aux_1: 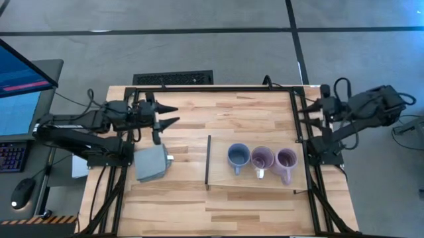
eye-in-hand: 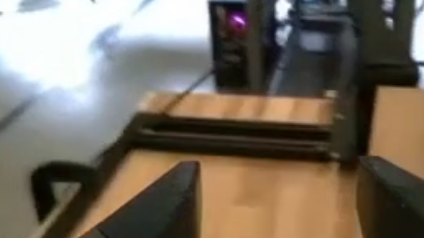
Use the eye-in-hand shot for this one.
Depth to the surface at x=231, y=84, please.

2.66 m

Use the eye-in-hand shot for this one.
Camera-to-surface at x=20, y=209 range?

2.00 m

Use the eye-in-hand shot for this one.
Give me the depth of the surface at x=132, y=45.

3.31 m

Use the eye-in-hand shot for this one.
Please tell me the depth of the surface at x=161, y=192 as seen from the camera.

0.09 m

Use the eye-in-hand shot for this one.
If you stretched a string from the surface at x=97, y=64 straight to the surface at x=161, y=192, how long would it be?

3.06 m

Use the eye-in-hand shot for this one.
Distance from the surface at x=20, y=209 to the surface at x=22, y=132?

0.57 m

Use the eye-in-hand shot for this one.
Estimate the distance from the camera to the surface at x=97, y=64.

3.07 m

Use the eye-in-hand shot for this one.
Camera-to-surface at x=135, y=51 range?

3.20 m

